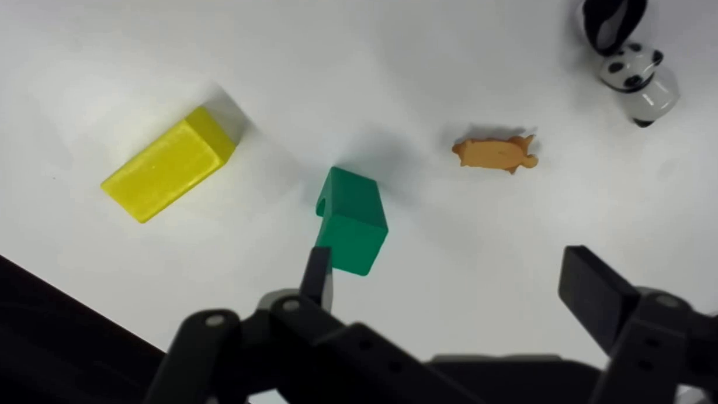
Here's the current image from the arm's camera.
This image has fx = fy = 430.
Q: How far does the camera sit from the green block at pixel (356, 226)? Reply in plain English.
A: The depth is 20.5 centimeters.
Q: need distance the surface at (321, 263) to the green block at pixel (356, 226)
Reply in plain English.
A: Straight line: 6.5 centimeters.
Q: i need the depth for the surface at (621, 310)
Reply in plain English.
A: That's 12.1 centimeters.
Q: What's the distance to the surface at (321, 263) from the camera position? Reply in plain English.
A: It's roughly 14.1 centimeters from the lens.
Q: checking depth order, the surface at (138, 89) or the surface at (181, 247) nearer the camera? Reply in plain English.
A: The surface at (138, 89) is the nearer one.
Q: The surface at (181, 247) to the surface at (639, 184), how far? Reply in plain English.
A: About 29.5 centimeters.
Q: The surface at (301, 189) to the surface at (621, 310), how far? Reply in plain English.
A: Best guess: 18.2 centimeters.
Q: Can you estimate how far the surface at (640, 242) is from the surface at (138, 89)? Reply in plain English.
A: 33.1 centimeters or so.
